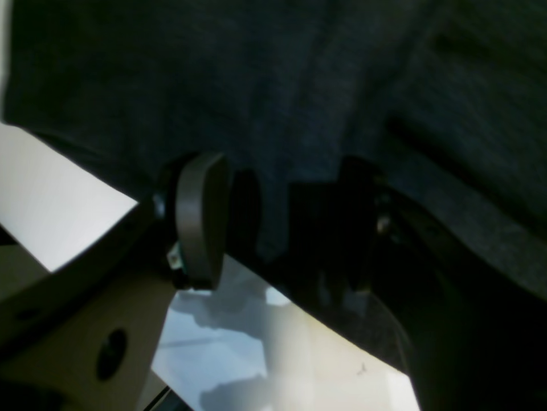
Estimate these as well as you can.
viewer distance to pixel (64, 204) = 217 millimeters
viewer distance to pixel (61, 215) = 221 millimeters
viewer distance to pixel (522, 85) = 104 millimeters
